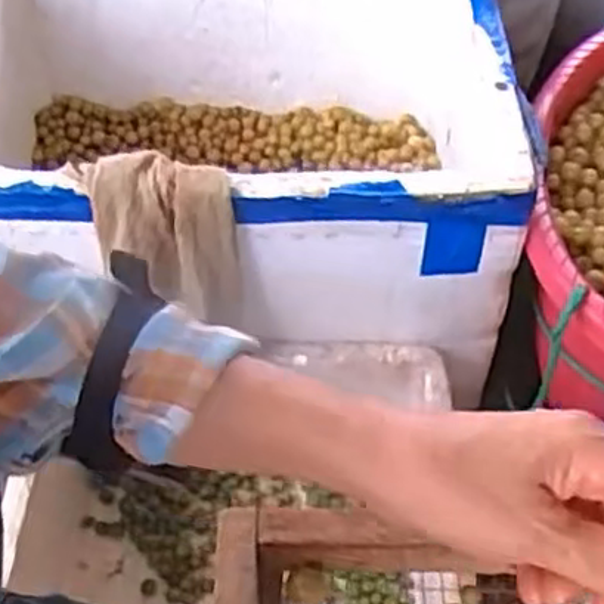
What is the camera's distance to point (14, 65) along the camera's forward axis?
37.67 inches

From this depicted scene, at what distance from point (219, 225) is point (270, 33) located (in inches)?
14.29

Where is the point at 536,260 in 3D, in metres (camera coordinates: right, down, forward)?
(0.175, -0.033, 0.691)

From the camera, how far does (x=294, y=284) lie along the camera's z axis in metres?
0.730

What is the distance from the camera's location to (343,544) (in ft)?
1.583

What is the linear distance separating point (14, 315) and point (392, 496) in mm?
161

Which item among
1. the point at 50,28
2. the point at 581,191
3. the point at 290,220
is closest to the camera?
the point at 290,220

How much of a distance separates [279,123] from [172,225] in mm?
389

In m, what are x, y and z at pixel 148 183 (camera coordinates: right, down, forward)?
(-0.110, -0.085, 0.641)

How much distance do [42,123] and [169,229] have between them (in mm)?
419

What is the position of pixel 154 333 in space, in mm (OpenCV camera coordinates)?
(-60, 12, 367)

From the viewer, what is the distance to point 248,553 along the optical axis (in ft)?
1.541

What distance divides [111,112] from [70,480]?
40.8 cm

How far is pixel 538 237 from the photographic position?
69.2cm

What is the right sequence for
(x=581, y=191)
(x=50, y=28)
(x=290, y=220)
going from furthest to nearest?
(x=50, y=28) > (x=581, y=191) > (x=290, y=220)

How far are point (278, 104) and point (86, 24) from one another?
8.81 inches

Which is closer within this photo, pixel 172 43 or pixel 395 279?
pixel 395 279

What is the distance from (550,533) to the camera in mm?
333

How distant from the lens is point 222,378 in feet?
1.172

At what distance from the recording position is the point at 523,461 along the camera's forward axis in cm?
33.5

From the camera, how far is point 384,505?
34.8 centimetres

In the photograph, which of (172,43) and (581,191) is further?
(172,43)
